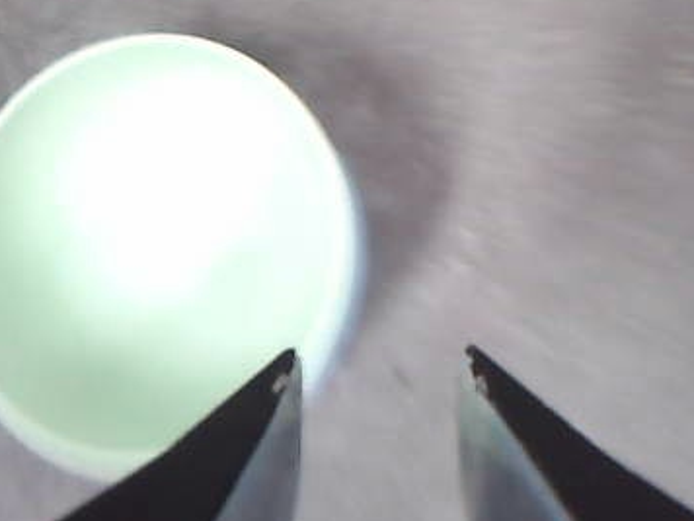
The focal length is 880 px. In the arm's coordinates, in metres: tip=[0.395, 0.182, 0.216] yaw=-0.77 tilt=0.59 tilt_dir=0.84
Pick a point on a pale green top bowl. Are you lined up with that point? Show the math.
Pale green top bowl: at (156, 235)
Where the gripper would land: (390, 389)
Error right in the picture ~ -0.091 m
Error up in the picture ~ 0.058 m
Picture right, in the arm's axes = (cos(yaw), sin(yaw)) = (cos(-0.77), sin(-0.77)) = (0.718, -0.696)
Picture up, in the arm's axes = (-sin(yaw), cos(yaw)) = (0.696, 0.718)
Move = error right * picture right + error up * picture up = -0.091 * (0.718, -0.696) + 0.058 * (0.696, 0.718) = (-0.025, 0.105) m
Goal = tip + move = (0.395, 0.182) + (-0.025, 0.105) = (0.370, 0.287) m
Length of the move = sqrt((-0.025)**2 + 0.105**2) = 0.108 m
Lined up (within 0.02 m)? 0.108 >= 0.02, so no
